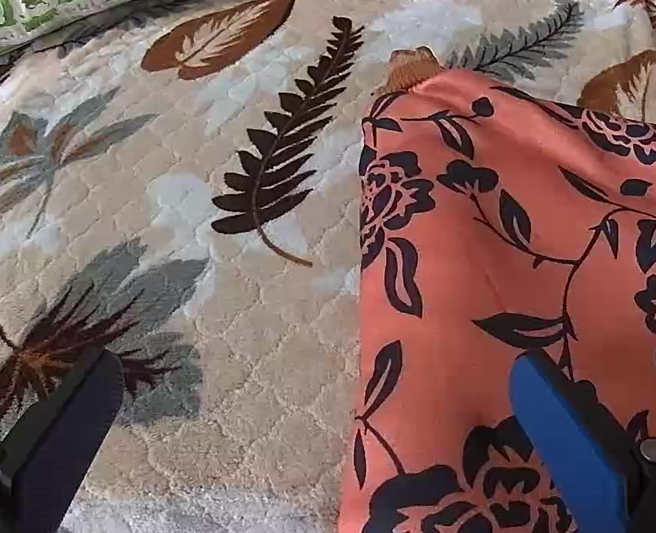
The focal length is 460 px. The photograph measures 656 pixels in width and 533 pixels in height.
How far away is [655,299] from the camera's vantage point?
0.152m

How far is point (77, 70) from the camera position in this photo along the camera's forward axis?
0.357m

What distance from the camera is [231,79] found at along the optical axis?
0.329 m

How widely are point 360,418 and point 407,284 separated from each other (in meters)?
0.051

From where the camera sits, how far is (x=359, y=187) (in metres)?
0.261

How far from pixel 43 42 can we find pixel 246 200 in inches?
14.14

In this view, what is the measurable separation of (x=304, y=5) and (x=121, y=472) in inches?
15.93

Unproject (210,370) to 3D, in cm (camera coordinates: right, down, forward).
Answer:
(-5.5, 5.0, 20.8)

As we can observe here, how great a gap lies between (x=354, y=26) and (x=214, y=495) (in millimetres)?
359

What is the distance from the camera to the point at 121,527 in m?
0.163

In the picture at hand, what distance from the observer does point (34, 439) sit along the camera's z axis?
69 millimetres

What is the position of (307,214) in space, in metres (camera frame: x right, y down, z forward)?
(-0.011, -0.029, 0.253)

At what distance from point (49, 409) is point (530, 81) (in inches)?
13.59

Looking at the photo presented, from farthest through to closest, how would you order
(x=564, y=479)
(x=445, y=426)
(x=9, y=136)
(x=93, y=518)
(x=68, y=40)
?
(x=68, y=40) → (x=9, y=136) → (x=93, y=518) → (x=445, y=426) → (x=564, y=479)

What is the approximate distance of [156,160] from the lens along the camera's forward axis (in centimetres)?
28.9

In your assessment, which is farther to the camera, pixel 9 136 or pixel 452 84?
pixel 9 136

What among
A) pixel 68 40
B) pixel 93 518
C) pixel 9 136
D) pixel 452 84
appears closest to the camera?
pixel 93 518

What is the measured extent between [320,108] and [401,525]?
25.9 centimetres

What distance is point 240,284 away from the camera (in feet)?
0.764

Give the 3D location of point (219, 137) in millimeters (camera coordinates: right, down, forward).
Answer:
(-73, -86, 294)

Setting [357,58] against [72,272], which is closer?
[72,272]

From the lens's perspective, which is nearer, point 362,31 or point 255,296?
point 255,296

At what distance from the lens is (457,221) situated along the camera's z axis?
0.174m
